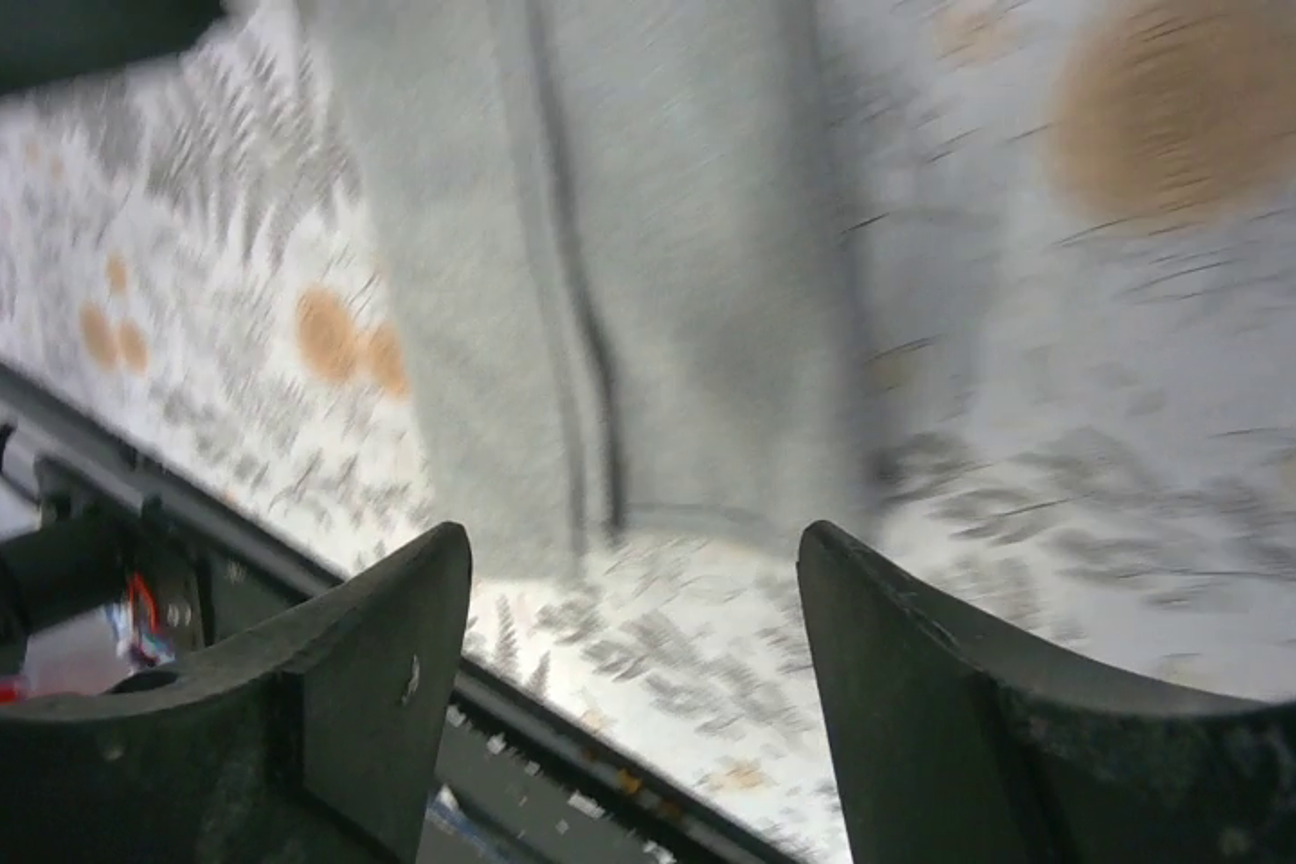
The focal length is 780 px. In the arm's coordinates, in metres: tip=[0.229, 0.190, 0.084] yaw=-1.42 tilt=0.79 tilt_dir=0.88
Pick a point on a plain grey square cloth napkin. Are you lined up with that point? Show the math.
Plain grey square cloth napkin: pixel (589, 134)
Spot straight below the gripper: (803, 428)
Gap right in the image ~ -0.070 m
Gap up in the image ~ 0.078 m
Image right, in the arm's axes = (cos(yaw), sin(yaw)) = (cos(-1.42), sin(-1.42)) = (0.150, -0.989)
Image up, in the arm's axes = (-sin(yaw), cos(yaw)) = (0.989, 0.150)
Move = gap right * image right + gap up * image up = -0.070 * (0.150, -0.989) + 0.078 * (0.989, 0.150) = (0.067, 0.081) m
New position = tip + move = (0.229, 0.190) + (0.067, 0.081) = (0.296, 0.271) m
Distance to move = sqrt(0.067**2 + 0.081**2) = 0.105 m
Lined up (within 0.02 m)? 0.105 >= 0.02, so no
